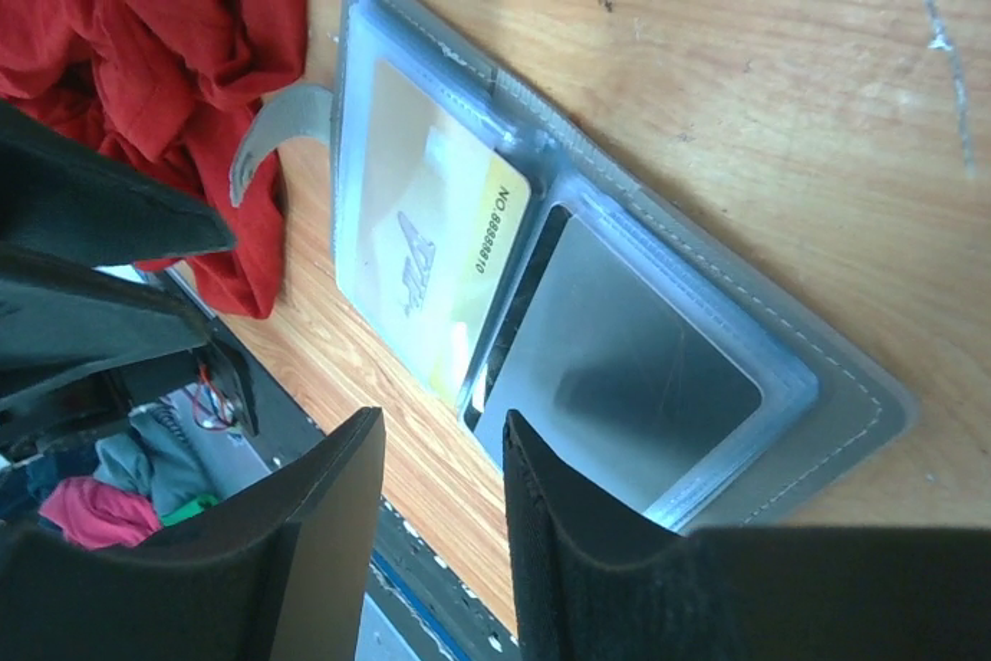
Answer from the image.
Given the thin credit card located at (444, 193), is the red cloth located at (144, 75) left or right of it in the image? Left.
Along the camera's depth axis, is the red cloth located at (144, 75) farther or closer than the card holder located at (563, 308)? Farther.
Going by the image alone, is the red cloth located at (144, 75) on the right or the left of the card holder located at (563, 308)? Left.
